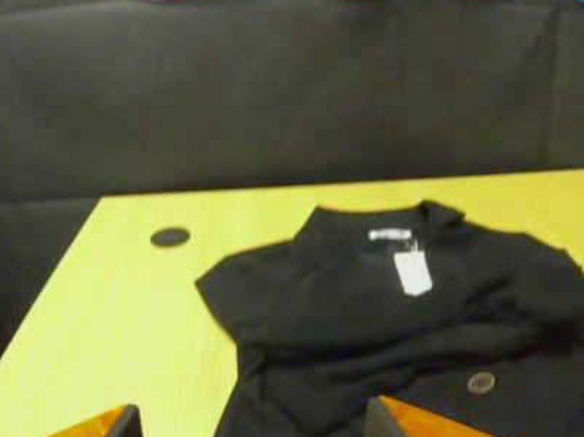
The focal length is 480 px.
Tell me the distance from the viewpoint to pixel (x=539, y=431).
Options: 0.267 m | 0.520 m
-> 0.267 m
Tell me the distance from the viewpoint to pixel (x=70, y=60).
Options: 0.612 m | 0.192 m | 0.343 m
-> 0.612 m
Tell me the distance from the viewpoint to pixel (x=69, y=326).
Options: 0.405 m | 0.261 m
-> 0.405 m
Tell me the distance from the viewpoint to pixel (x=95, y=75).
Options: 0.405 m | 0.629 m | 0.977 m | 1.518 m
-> 0.629 m
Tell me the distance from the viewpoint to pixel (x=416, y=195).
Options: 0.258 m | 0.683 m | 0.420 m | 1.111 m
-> 0.683 m
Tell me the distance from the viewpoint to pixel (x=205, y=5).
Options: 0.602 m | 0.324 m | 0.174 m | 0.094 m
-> 0.602 m
